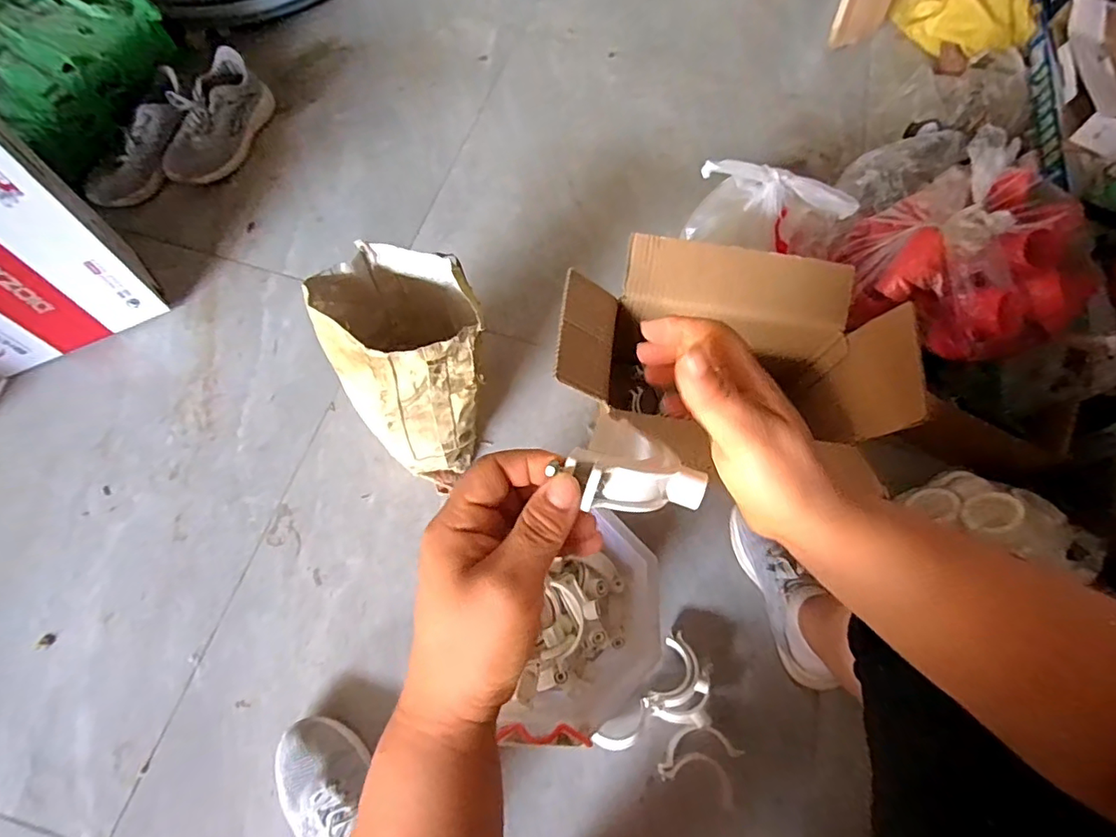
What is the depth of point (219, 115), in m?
1.000
